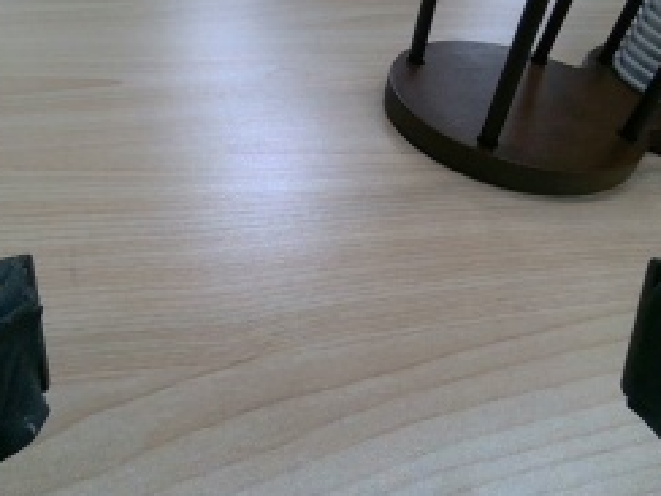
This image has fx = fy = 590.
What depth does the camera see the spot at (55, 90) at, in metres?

Depth: 0.225 m.

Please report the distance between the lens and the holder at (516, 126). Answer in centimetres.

Close to 23.9 cm.

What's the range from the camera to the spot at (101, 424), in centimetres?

12.7 cm.

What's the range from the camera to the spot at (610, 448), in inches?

Approximately 5.8 in.

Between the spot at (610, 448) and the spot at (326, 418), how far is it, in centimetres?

It's about 7.0 cm.

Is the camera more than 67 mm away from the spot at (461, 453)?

yes

